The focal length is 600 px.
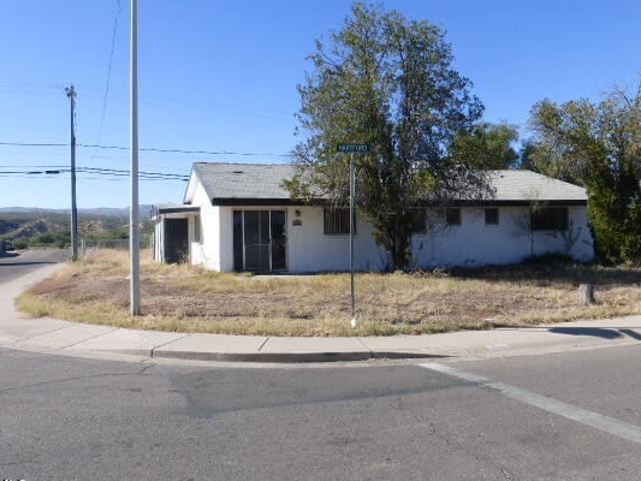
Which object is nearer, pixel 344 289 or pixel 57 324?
pixel 57 324

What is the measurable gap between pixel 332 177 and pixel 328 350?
29.9 feet

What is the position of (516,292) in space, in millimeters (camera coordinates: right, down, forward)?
(4684, 1247, 14509)

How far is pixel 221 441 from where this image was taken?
5.13m

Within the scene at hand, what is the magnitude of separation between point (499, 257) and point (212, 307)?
13289 millimetres

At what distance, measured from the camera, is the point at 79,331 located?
10.5 metres

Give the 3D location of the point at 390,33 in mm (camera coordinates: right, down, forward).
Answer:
(1926, -5729, 16513)

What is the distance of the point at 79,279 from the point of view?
1975cm

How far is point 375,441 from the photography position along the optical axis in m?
5.12

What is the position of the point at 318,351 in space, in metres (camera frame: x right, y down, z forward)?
(-0.03, 1.58, 8.59)

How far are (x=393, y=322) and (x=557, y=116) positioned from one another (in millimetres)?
12641

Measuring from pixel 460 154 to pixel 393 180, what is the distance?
200cm

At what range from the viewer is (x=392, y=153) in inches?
670

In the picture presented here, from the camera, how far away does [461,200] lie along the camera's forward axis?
18.9 meters

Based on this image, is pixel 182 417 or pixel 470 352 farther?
pixel 470 352

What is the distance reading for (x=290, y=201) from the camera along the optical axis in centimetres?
1954

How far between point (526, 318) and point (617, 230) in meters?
11.5

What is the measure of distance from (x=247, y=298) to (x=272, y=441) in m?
8.81

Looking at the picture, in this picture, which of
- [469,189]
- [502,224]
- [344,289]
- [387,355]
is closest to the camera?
[387,355]

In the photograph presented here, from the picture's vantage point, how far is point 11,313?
13057 millimetres

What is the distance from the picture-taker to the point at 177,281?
58.2 ft

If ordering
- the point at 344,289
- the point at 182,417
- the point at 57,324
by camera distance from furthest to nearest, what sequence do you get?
the point at 344,289 → the point at 57,324 → the point at 182,417
